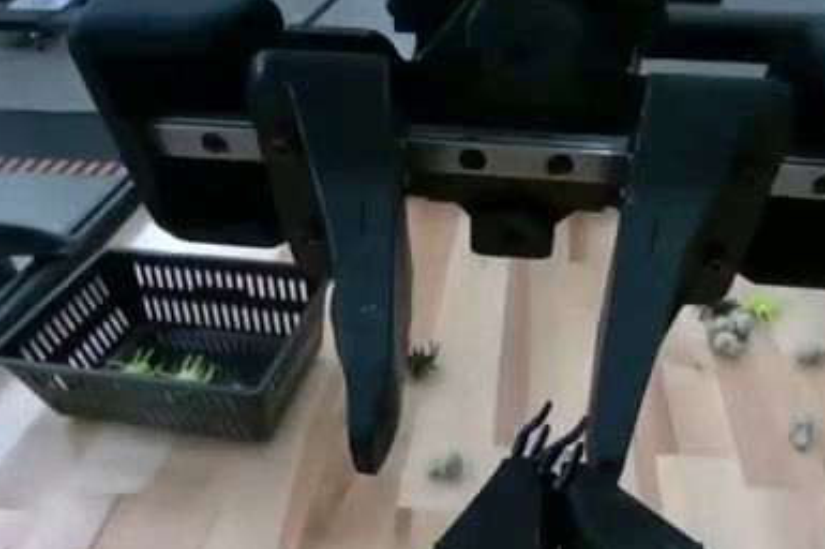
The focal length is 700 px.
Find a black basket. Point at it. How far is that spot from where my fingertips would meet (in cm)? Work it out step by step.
Where the fingertips would meet: at (550, 492), depth ≈ 11.0 cm
Black basket: at (226, 314), depth ≈ 43.7 cm
Ahead = object depth - fingertip depth = 43.7 - 11.0 = 32.7 cm
Right of the fingertips ≈ -17.4 cm
Down from the fingertips ≈ -5.5 cm
Total distance = √(ahead² + right² + down²) = √(32.7² + (-17.4)² + (-5.5)²) = 37.4 cm
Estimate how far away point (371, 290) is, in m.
0.123
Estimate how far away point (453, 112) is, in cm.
15.4
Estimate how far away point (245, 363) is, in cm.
42.7
